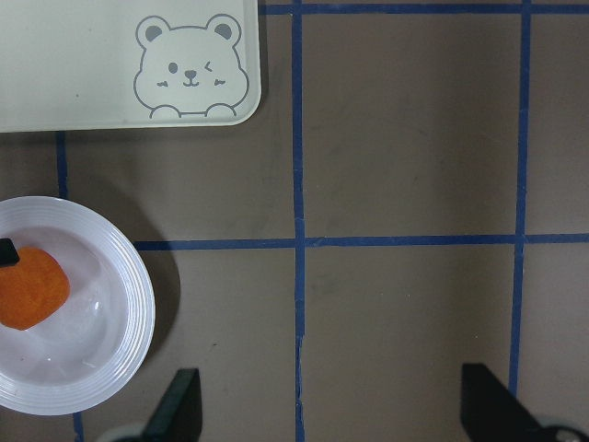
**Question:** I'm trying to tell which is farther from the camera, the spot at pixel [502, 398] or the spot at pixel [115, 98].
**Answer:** It's the spot at pixel [115, 98].

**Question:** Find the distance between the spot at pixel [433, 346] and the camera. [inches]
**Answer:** Somewhere near 18.7 in.

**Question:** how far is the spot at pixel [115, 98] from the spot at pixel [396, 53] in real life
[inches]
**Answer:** Somewhere around 11.6 in.

